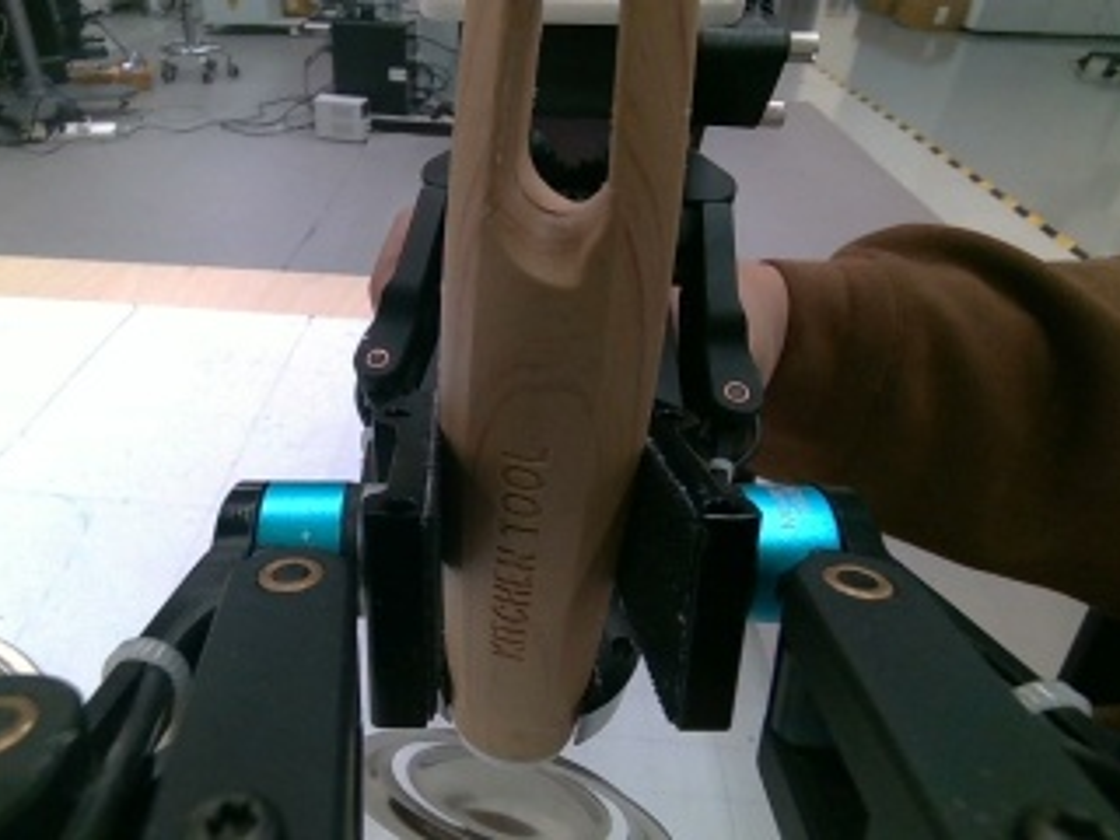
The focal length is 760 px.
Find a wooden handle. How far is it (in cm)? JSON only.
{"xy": [554, 264], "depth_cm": 7.8}
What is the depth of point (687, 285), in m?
0.17
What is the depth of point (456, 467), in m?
0.09
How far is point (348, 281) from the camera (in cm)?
60.3
